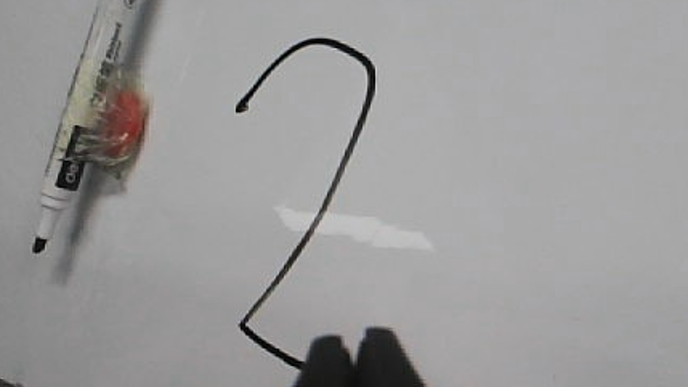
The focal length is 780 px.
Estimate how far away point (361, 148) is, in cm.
28.7
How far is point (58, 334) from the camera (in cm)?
36.0
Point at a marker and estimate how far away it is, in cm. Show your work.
Position in the image: (109, 34)
Opposite edges: (67, 95), (104, 107)
Apparent span = √((104 - 67)² + (107 - 95)²) = 39 px
Actual span ≈ 1.6 cm
Depth = focal length · actual span / apparent span = 780 · 1.6 / 39 = 32.0 cm
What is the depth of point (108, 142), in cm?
34.5
